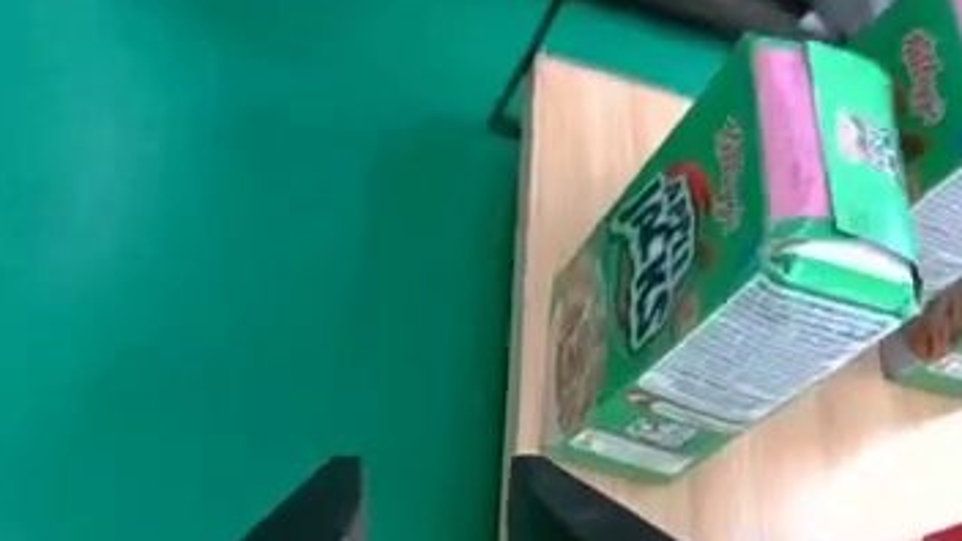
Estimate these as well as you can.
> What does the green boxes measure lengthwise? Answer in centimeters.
13.1 cm
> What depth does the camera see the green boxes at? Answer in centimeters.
20.2 cm
